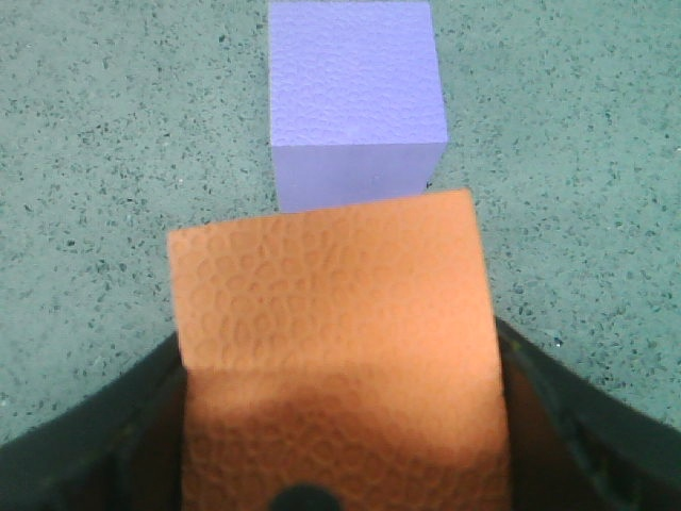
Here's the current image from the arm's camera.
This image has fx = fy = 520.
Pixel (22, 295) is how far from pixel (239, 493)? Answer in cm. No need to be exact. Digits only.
16
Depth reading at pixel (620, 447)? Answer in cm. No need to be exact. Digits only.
7
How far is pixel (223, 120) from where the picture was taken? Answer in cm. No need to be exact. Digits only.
24
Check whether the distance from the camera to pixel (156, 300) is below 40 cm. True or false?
true
